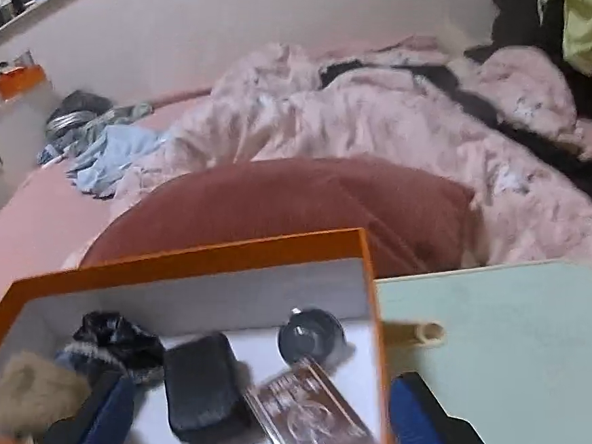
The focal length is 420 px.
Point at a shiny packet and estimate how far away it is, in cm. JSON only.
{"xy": [309, 416], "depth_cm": 18.0}
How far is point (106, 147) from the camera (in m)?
1.125
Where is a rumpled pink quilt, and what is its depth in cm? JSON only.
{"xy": [397, 114], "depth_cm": 51.9}
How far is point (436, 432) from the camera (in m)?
0.080
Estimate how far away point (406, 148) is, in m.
0.483
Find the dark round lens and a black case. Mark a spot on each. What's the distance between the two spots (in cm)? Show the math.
Dark round lens: at (312, 335), depth: about 21.6 cm
Black case: at (204, 385), depth: about 20.0 cm
Offset across the image: about 6.0 cm
Depth offset = 21.6 - 20.0 = 1.6 cm
Straight-line distance = sqrt(offset across the image^2 + depth offset^2) = sqrt(6.0^2 + 1.6^2) = 6.2 cm
